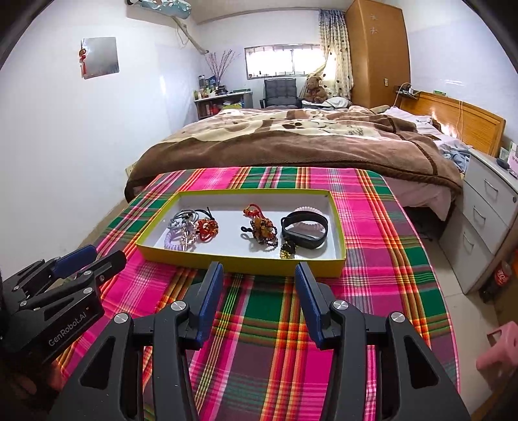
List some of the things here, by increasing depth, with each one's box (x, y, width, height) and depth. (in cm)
1. black wristband: [281, 211, 47, 38]; 25.0 cm
2. yellow shallow box: [136, 189, 210, 88]; 26.7 cm
3. purple hair tie: [164, 229, 19, 22]; 27.8 cm
4. red beaded bracelet: [197, 219, 22, 23]; 30.0 cm
5. brown blanket: [125, 107, 336, 94]; 74.3 cm
6. brown teddy bear: [304, 76, 24, 27]; 226.0 cm
7. black office chair: [260, 78, 42, 31]; 239.9 cm

